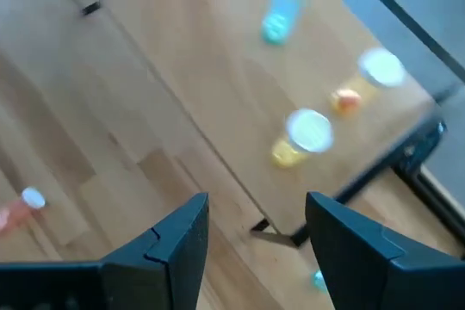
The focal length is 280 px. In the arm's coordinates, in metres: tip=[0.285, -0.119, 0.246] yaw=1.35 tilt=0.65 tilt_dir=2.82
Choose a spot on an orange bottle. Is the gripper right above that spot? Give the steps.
Orange bottle: at (4, 220)
Spot straight below the gripper: (228, 227)
Gap right in the picture: about -0.264 m
Gap up in the picture: about 0.006 m
Picture right, in the arm's axes = (cos(yaw), sin(yaw)) = (cos(1.35), sin(1.35)) = (0.219, 0.976)
Picture up, in the arm's axes = (-sin(yaw), cos(yaw)) = (-0.976, 0.219)
Move = gap right * picture right + gap up * picture up = -0.264 * (0.219, 0.976) + 0.006 * (-0.976, 0.219) = (-0.064, -0.256) m
New position = tip + move = (0.285, -0.119) + (-0.064, -0.256) = (0.221, -0.375) m
Distance to move = sqrt((-0.064)^2 + (-0.256)^2) = 0.264 m
Lined up (within 0.02 m)? 0.264 >= 0.02, so no
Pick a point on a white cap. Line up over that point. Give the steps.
White cap: at (307, 126)
Spot straight below the gripper: (228, 227)
Gap right in the picture: about 0.037 m
Gap up in the picture: about 0.053 m
Picture right, in the arm's axes = (cos(yaw), sin(yaw)) = (cos(1.35), sin(1.35)) = (0.219, 0.976)
Picture up, in the arm's axes = (-sin(yaw), cos(yaw)) = (-0.976, 0.219)
Move = gap right * picture right + gap up * picture up = 0.037 * (0.219, 0.976) + 0.053 * (-0.976, 0.219) = (-0.044, 0.048) m
New position = tip + move = (0.285, -0.119) + (-0.044, 0.048) = (0.241, -0.071) m
Distance to move = sqrt((-0.044)^2 + 0.048^2) = 0.065 m
Lined up already (within 0.02 m)? 0.065 >= 0.02, so no
